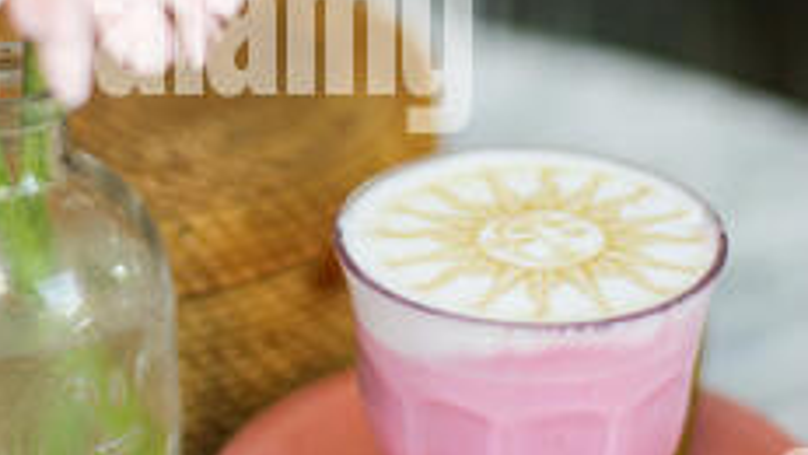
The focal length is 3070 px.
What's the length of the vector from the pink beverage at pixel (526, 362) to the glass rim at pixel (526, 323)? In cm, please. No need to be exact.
about 1 cm
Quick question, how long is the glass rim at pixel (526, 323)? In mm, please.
about 85 mm
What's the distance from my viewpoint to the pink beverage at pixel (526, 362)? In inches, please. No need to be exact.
about 26 in
